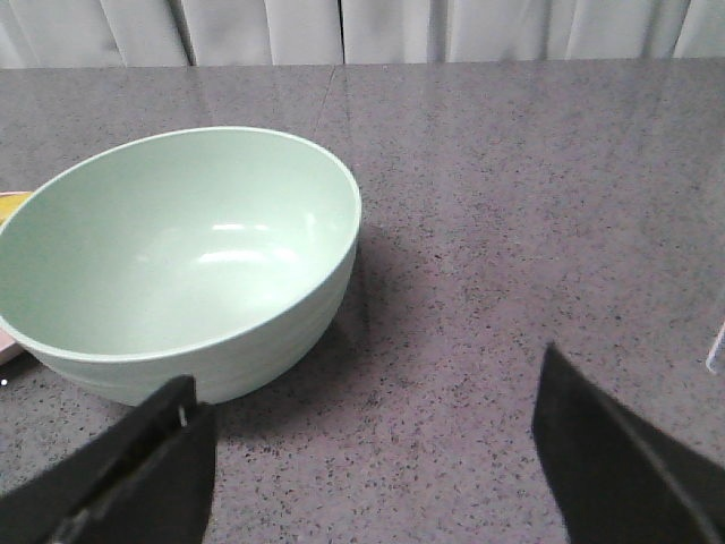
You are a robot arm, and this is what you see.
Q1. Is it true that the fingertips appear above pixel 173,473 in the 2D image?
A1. Yep

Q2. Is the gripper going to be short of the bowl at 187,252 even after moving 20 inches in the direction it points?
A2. Nope

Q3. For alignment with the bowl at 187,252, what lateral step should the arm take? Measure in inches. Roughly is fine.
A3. Left 5 inches

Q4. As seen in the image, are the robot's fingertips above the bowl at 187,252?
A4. Nope

